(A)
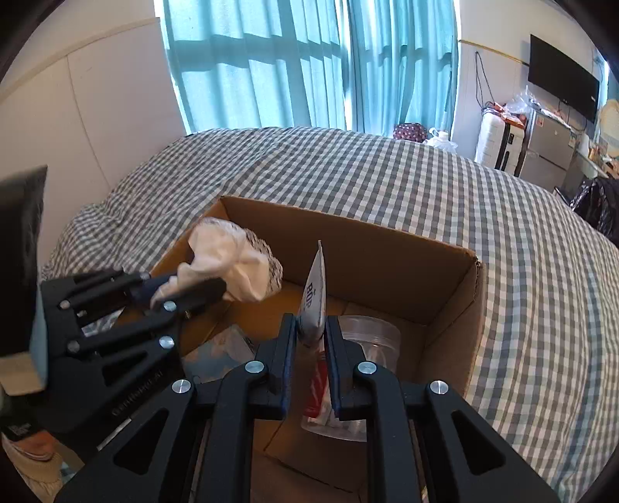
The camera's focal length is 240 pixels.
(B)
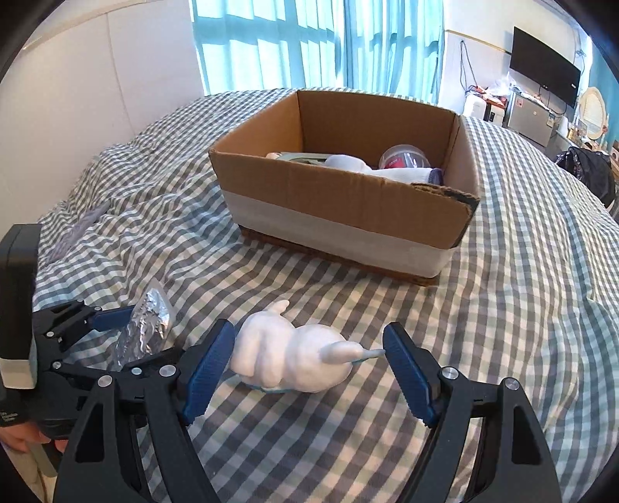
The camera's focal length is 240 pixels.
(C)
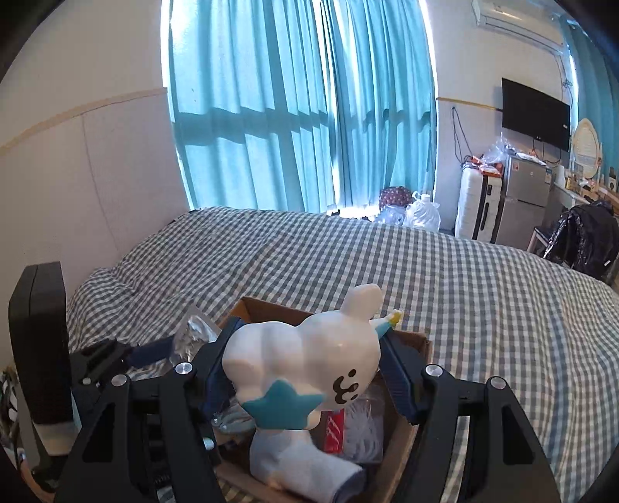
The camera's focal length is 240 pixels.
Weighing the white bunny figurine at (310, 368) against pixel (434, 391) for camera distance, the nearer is pixel (434, 391).
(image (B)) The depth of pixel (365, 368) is fifteen centimetres.
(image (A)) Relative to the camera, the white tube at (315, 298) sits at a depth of ten centimetres.
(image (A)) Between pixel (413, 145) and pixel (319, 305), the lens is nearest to pixel (319, 305).
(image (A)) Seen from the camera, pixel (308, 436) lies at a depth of sixteen centimetres.
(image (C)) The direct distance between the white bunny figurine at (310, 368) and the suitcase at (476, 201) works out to one hundred seventy-four centimetres.
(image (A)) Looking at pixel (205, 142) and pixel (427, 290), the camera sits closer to pixel (427, 290).
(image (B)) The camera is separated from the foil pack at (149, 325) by fifteen centimetres.
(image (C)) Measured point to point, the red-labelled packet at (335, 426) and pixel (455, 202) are two hundred nine centimetres apart.
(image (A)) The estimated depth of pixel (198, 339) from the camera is twenty-two centimetres.
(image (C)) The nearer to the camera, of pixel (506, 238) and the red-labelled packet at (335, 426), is the red-labelled packet at (335, 426).
